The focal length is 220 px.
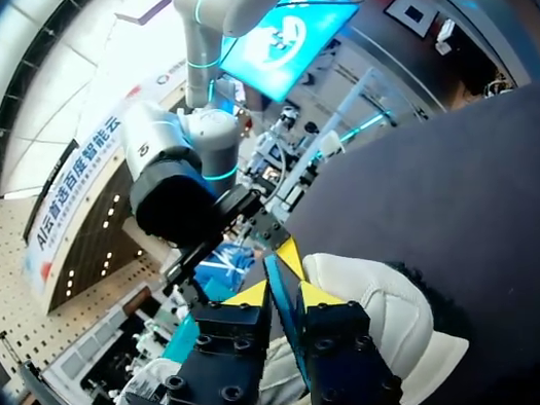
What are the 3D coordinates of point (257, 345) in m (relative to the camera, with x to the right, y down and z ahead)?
(-0.005, 0.049, 0.063)

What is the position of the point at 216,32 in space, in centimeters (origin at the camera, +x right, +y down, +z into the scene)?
(-12.5, -37.2, 36.1)

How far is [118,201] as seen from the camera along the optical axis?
600.0 cm

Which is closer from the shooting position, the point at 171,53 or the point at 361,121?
the point at 361,121

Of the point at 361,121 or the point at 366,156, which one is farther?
the point at 361,121

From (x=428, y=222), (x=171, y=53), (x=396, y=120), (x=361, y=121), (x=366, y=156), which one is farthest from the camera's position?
(x=171, y=53)

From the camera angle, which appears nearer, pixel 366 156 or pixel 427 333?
pixel 427 333

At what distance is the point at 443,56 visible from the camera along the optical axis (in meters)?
0.99

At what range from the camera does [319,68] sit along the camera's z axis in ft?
10.90

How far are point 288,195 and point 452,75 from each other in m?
2.10

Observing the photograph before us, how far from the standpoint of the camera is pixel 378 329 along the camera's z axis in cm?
8.2

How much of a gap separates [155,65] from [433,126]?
738.2 centimetres

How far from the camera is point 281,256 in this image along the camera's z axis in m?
0.19

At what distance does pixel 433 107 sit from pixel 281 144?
212.2cm

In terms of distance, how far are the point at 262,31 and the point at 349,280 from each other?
5.515 feet

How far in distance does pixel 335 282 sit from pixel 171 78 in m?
7.37

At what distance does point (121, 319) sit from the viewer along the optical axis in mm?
4730

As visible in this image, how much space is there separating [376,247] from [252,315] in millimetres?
241

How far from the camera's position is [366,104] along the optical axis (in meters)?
2.90

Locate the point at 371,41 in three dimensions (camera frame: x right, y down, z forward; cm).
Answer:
(72.7, -118.9, 114.5)

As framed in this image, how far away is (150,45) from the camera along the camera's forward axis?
4290 millimetres

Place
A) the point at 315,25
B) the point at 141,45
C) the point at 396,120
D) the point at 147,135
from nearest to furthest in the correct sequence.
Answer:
the point at 147,135, the point at 315,25, the point at 396,120, the point at 141,45

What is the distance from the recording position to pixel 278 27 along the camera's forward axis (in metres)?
1.18
